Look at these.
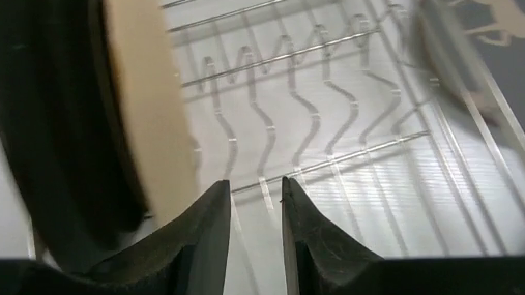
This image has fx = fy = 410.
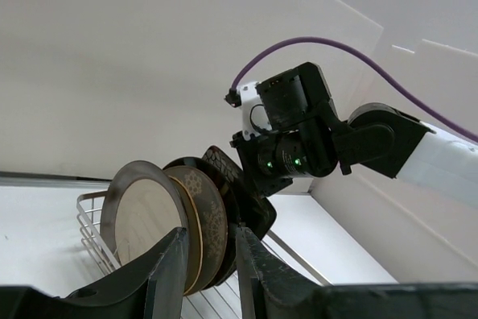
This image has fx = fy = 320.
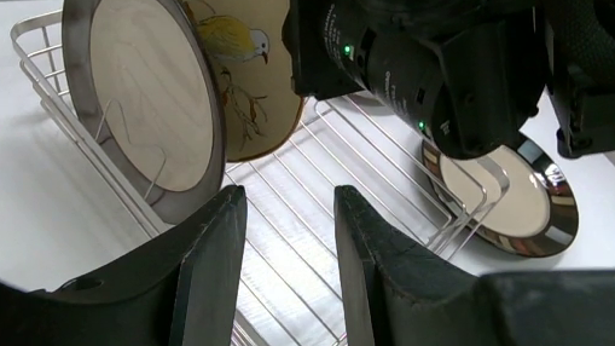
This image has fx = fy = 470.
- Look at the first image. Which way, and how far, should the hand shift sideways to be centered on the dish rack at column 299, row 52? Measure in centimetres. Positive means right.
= 3.5
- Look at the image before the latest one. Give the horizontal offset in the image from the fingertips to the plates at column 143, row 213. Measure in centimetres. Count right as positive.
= -11.1
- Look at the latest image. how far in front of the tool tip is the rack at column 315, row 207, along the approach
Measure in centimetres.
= 18.5
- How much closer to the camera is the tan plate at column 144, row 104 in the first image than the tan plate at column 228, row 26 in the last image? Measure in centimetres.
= 14.9
